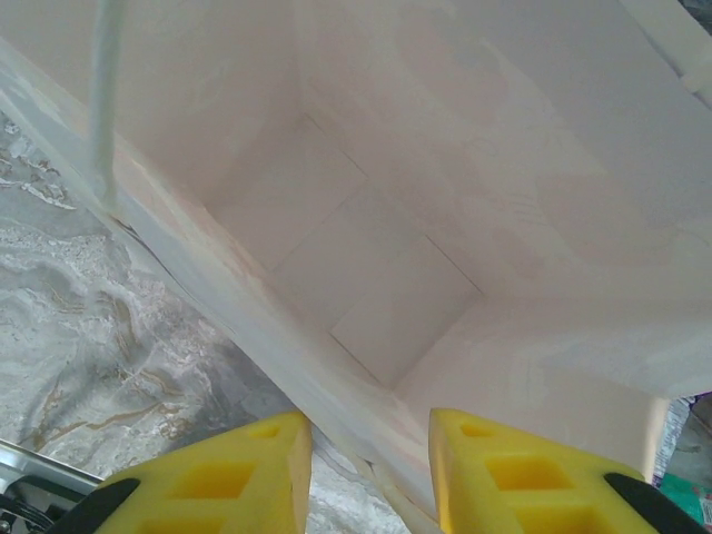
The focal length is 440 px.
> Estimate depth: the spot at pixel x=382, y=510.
approximately 33.8 centimeters
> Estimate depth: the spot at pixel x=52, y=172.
approximately 32.9 centimeters
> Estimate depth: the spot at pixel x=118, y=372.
approximately 32.4 centimeters
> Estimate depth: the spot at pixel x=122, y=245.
approximately 33.1 centimeters
